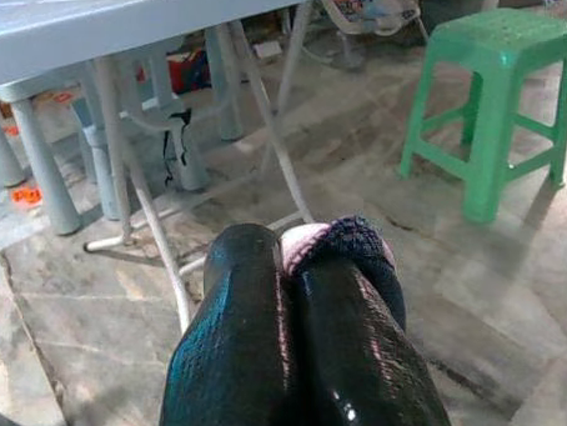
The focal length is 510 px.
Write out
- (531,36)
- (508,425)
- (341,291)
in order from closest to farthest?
(341,291)
(508,425)
(531,36)

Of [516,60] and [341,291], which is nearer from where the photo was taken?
[341,291]

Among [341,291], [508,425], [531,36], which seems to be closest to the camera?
[341,291]

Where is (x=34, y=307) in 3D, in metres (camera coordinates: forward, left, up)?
(1.140, 0.578, -0.221)

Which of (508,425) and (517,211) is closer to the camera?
(508,425)

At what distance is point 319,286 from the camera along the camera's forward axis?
0.239 ft

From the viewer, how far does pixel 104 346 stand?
1.047 metres

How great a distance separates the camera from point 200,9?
1.822 feet

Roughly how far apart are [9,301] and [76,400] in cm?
35.8

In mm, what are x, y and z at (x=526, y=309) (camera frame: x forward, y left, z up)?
(1088, -503, -200)

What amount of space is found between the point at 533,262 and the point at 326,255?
1.255 metres

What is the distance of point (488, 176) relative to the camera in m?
1.254

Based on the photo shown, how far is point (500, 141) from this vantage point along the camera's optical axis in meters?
1.212

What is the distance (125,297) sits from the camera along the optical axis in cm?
115.6

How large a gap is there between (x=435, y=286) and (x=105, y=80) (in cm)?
80.7

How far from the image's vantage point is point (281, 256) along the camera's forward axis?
0.270ft

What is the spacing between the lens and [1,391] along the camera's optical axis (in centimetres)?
96.7

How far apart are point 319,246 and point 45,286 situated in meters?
1.270

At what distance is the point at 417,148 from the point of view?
4.652 feet

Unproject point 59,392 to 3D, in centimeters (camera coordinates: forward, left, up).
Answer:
(96.3, 43.9, -35.3)

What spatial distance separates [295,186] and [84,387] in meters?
0.609

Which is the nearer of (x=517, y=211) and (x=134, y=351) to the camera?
(x=134, y=351)

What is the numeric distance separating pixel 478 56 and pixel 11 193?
1364 millimetres
